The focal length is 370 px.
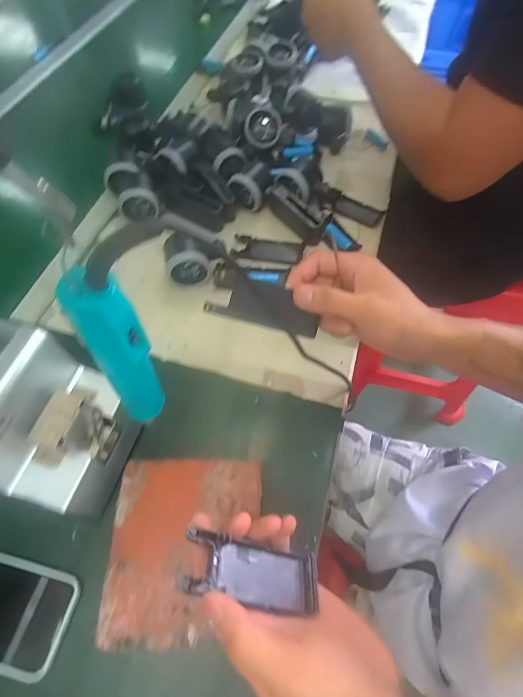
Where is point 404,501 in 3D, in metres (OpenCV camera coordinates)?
(0.189, 0.201, 0.488)

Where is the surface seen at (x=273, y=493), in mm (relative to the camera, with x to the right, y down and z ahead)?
(13, 153, 392)

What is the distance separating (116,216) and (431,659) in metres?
0.66

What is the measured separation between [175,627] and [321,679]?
0.14 metres

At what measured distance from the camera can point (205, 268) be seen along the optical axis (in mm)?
489

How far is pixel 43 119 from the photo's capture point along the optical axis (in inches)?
61.81

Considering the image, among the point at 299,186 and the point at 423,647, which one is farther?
the point at 299,186

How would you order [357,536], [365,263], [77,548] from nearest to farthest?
[365,263] → [77,548] → [357,536]

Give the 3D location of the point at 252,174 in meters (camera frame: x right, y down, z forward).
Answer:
(-0.013, -0.254, 0.541)

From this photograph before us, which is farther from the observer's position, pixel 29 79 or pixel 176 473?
pixel 29 79

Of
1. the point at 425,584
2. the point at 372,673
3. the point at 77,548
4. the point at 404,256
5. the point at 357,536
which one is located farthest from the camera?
the point at 404,256

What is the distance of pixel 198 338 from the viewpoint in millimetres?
473

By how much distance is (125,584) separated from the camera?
30.8cm

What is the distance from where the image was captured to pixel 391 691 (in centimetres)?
22.3

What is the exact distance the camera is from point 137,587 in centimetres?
30.8

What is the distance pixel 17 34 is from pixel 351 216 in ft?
4.74

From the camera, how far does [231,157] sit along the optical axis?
0.58 m

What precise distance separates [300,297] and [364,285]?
5.6cm

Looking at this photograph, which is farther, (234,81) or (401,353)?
(234,81)

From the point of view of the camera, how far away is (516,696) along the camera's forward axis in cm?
22.3

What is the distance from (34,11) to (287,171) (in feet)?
4.23

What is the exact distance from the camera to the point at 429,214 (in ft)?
2.02

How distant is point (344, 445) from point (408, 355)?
10.45 inches
